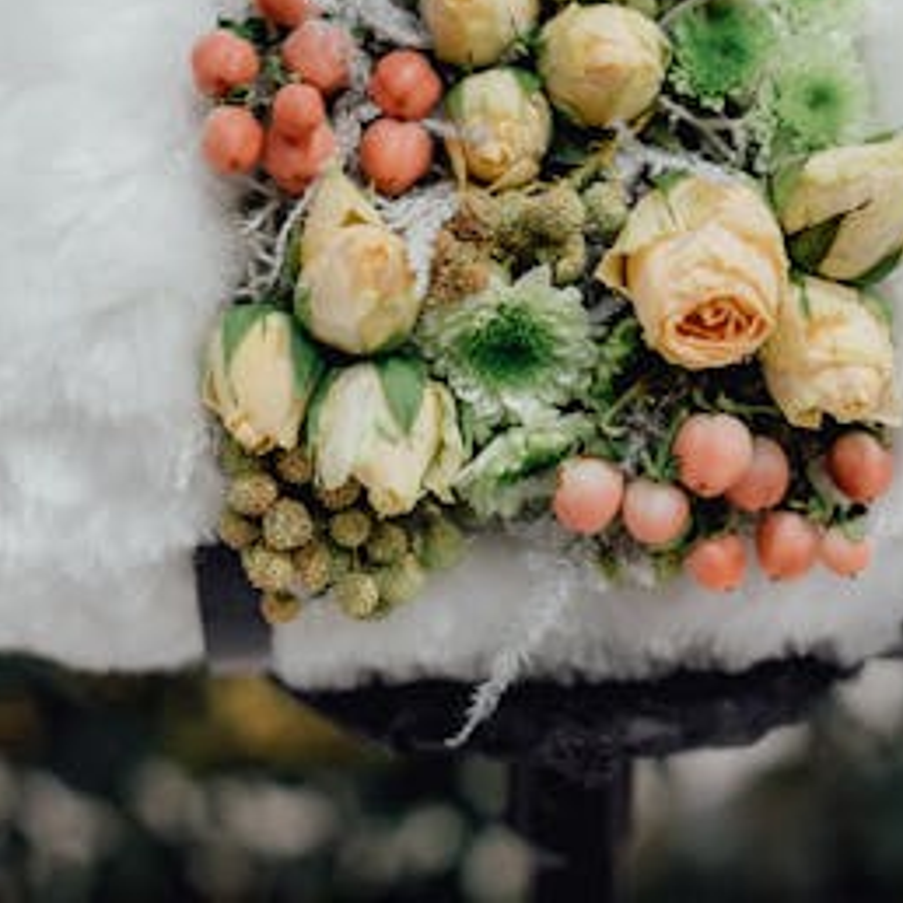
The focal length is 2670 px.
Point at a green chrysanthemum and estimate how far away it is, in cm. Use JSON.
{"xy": [512, 348], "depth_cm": 49.1}
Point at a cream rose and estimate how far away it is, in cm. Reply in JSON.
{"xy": [701, 271], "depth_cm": 47.3}
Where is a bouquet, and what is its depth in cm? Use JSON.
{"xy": [554, 222], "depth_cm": 48.9}
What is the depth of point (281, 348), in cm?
48.0
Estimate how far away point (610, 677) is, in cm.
53.3
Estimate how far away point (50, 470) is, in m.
0.493
